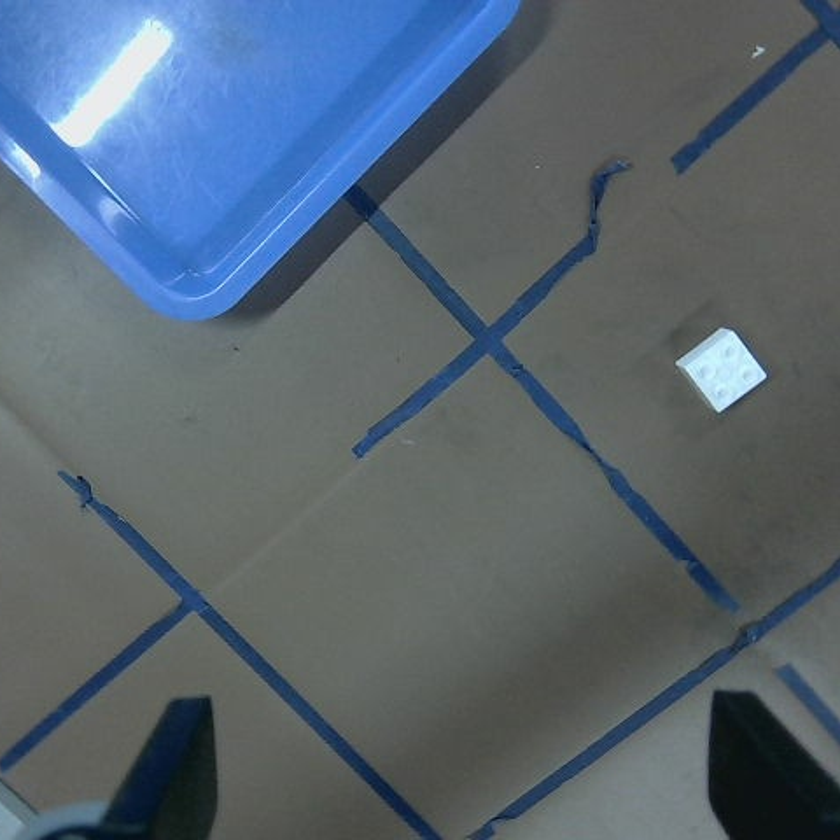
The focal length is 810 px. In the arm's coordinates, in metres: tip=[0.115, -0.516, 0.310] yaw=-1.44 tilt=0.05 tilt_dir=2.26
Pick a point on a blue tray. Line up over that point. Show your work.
Blue tray: at (189, 132)
Where the gripper would land: (443, 442)
Offset right in the picture ≈ -0.137 m
Offset up in the picture ≈ 0.178 m
Picture right, in the arm's axes = (cos(yaw), sin(yaw)) = (cos(-1.44), sin(-1.44)) = (0.130, -0.991)
Picture up, in the arm's axes = (-sin(yaw), cos(yaw)) = (0.991, 0.130)
Move = offset right × picture right + offset up × picture up = -0.137 × (0.130, -0.991) + 0.178 × (0.991, 0.130) = (0.159, 0.159) m
Target = tip + move = (0.115, -0.516) + (0.159, 0.159) = (0.274, -0.357) m
Distance to move = √(0.159² + 0.159²) = 0.225 m
Lined up to begin with (within 0.02 m)? 0.225 ≥ 0.02, so no
